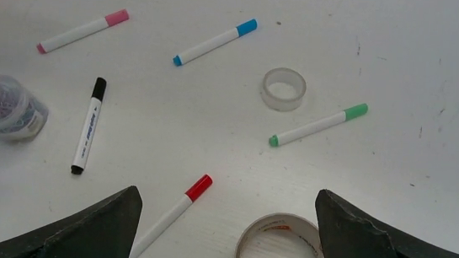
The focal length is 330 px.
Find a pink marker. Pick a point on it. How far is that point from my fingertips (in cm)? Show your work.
Where the fingertips would meet: at (227, 197), depth ≈ 14.9 cm
Pink marker: at (78, 33), depth ≈ 43.0 cm
Ahead = object depth - fingertip depth = 43.0 - 14.9 = 28.1 cm
Right of the fingertips ≈ -20.7 cm
Down from the fingertips ≈ -18.5 cm
Distance = √(ahead² + right² + down²) = √(28.1² + (-20.7)² + (-18.5)²) = 39.5 cm
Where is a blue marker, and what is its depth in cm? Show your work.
Pixel: (247, 27)
Opposite edges: (173, 62), (256, 22)
Apparent size = √((256 - 173)² + (62 - 22)²) = 92 px
Physical size ≈ 12.3 cm
Distance = focal length · physical size / apparent size = 330 · 12.3 / 92 = 44.1 cm
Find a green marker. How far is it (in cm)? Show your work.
Pixel: (279, 139)
Opposite edges: (269, 143), (367, 107)
Apparent size = √((367 - 269)² + (143 - 107)²) = 104 px
Physical size ≈ 12.5 cm
Distance = focal length · physical size / apparent size = 330 · 12.5 / 104 = 39.7 cm
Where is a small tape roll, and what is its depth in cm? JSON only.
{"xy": [283, 75], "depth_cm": 39.7}
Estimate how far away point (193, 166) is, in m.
0.358
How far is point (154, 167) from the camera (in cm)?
35.7
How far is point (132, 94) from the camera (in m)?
0.397
